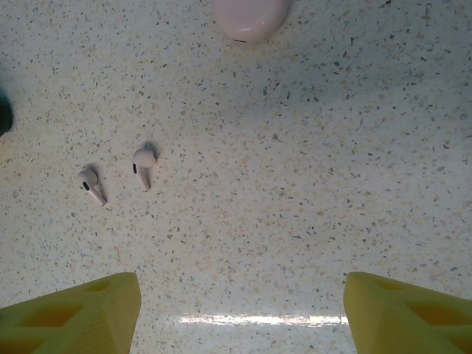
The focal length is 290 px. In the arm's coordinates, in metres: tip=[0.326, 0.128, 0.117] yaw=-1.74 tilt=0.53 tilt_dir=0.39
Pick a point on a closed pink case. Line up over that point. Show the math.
Closed pink case: pixel (251, 16)
Going straight down, the gripper lands at: (288, 228)
Offset right in the picture ≈ -0.018 m
Offset up in the picture ≈ 0.133 m
Picture right, in the arm's axes = (cos(yaw), sin(yaw)) = (cos(-1.74), sin(-1.74)) = (-0.168, -0.986)
Picture up, in the arm's axes = (-sin(yaw), cos(yaw)) = (0.986, -0.168)
Move = offset right × picture right + offset up × picture up = -0.018 × (-0.168, -0.986) + 0.133 × (0.986, -0.168) = (0.134, -0.005) m
New position = tip + move = (0.326, 0.128) + (0.134, -0.005) = (0.460, 0.123) m
Length of the move = √(0.134² + (-0.005)²) = 0.134 m
Already lined up (within 0.02 m)? 0.134 ≥ 0.02, so no
